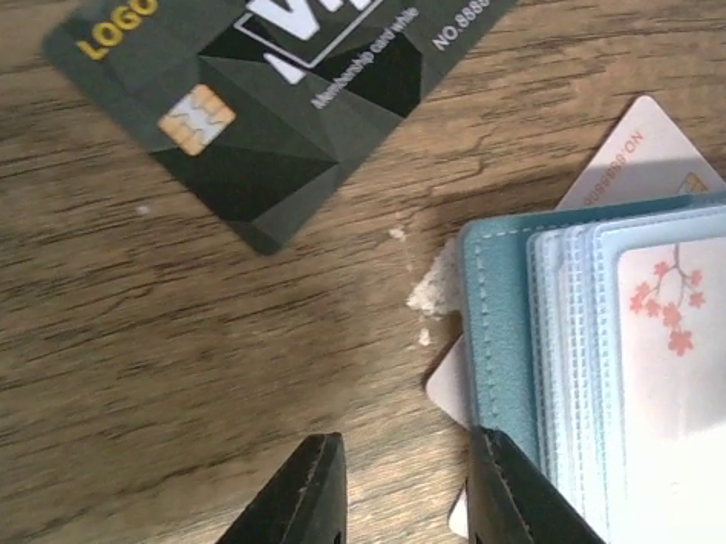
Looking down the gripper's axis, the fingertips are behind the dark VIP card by 4.7 centimeters.
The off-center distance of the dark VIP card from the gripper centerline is 2.6 centimeters left.
